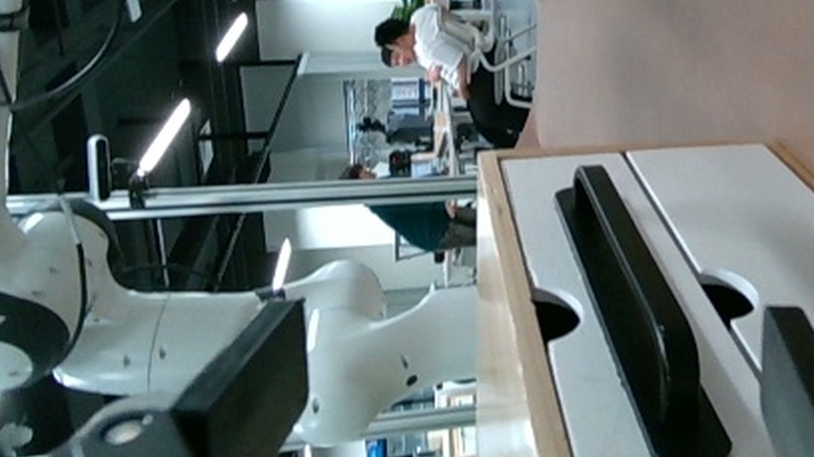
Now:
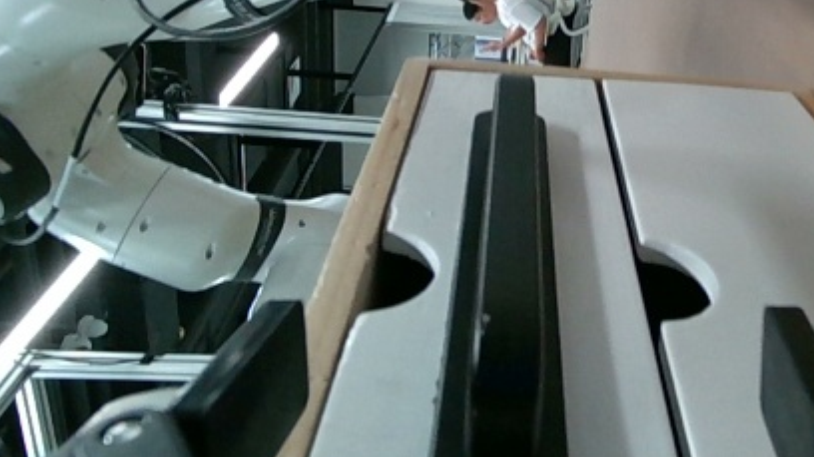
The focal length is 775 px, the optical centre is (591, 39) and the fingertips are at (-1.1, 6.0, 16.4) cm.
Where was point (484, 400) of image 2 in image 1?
[674, 371]
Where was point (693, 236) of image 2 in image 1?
[732, 263]
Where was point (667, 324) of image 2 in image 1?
[736, 321]
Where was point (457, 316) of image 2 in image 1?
[614, 333]
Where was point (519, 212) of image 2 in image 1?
[646, 263]
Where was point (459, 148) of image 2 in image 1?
[551, 220]
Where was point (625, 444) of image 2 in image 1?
[737, 391]
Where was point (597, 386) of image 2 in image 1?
[709, 362]
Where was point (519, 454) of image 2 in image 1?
[694, 398]
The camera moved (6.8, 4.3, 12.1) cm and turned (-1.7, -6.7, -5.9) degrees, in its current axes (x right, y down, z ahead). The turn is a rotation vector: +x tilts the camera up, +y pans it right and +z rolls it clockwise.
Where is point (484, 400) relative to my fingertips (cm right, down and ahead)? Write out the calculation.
In image 1: (674, 371)
Lens distortion: small
With the camera's turn undone = (674, 371) rotated by (1.7, 6.7, 5.9) degrees = (732, 361)
Parallax in x = 732 − 484 = 248 px
Pixels from centre = 732 − 591 = 141 px
Depth = (focal length × move right − pixels from centre × move ahead) / parallax = (775 × 6.8 − 141 × 12.1) / 248 = (5270 − 1706.1) / 248 = 3563.9 / 248 = 14.4 cm
Right of the camera = (x − centre x) × depth / focal length = (484 − 591) × 14.4 / 775 = -2.0 cm
Down from the camera = (y − centre y) × depth / focal length = (400 − 39) × 14.4 / 775 = 6.7 cm
Offset = (right, down, depth) − fingertips = (-2.0, 6.7, 14.4) − (-1.1, 6.0, 16.4) = (-0.9, 0.7, -2.0) cm
Between the fingers? yes
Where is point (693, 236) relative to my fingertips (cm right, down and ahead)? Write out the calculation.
In image 1: (732, 263)
Lens distortion: small
With the camera's turn undone = (732, 263) rotated by (1.7, 6.7, 5.9) degrees = (803, 262)
Parallax in x = 803 − 693 = 110 px
Pixels from centre = 803 − 591 = 212 px
Depth = (focal length × move right − pixels from centre × move ahead) / parallax = (775 × 6.8 − 212 × 12.1) / 110 = (5270 − 2565.2) / 110 = 2704.8 / 110 = 24.6 cm
Right of the camera = (x − centre x) × depth / focal length = (693 − 591) × 24.6 / 775 = 3.2 cm
Down from the camera = (y − centre y) × depth / focal length = (236 − 39) × 24.6 / 775 = 6.3 cm
Offset = (right, down, depth) − fingertips = (3.2, 6.3, 24.6) − (-1.1, 6.0, 16.4) = (4.3, 0.3, 8.2) cm
Between the fingers? no
